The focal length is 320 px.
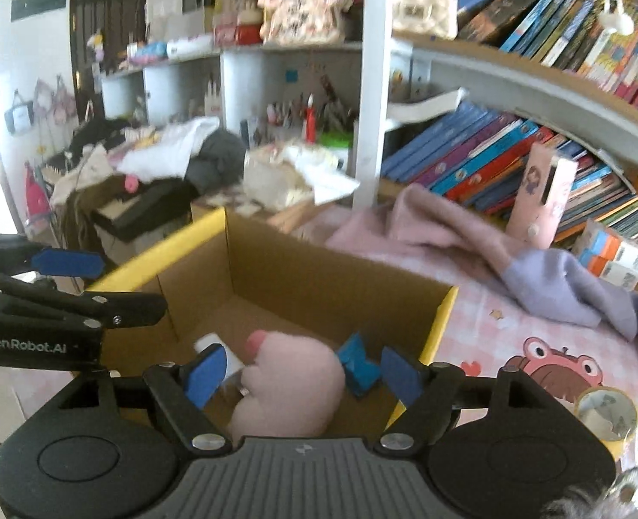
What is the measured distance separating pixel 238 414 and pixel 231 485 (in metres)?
0.190

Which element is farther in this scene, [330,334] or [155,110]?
[155,110]

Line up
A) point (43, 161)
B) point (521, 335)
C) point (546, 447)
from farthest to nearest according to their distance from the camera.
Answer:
point (43, 161) → point (521, 335) → point (546, 447)

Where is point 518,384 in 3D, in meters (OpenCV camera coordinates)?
(0.059, 0.035, 0.075)

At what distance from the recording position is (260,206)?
1.551ft

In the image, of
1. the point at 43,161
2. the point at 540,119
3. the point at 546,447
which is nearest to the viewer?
the point at 546,447

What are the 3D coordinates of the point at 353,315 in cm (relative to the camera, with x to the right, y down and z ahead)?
(3.2, 5.1, 29.0)

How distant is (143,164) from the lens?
58.9cm

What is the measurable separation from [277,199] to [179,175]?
271 millimetres

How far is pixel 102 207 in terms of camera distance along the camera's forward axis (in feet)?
1.837

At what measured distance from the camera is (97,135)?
69.6 cm

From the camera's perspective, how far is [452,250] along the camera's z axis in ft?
1.504

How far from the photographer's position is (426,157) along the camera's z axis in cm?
54.9

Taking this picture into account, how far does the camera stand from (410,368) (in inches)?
4.12

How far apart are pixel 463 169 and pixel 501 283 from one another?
22.5cm

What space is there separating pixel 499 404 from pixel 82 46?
2.519 metres

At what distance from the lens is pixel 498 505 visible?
3.3 centimetres

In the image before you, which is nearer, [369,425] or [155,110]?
[369,425]

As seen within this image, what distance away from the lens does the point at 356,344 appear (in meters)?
0.295

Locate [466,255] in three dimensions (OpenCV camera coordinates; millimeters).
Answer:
(219, -8, 440)

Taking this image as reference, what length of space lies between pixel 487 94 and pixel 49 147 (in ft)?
8.478

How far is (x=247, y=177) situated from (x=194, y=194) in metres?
0.217

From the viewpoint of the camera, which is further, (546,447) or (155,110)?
(155,110)
